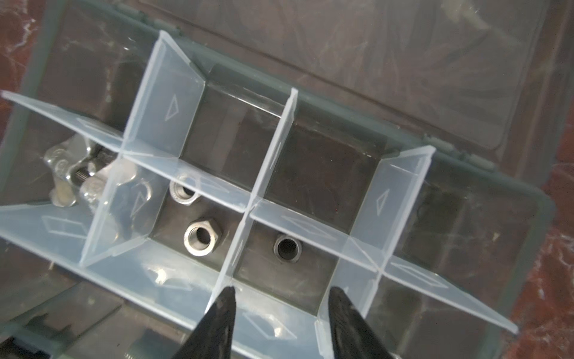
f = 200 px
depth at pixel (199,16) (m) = 0.157
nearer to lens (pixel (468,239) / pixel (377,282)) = pixel (377,282)
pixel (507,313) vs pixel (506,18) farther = pixel (506,18)
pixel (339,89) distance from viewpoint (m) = 0.154
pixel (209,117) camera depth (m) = 0.157
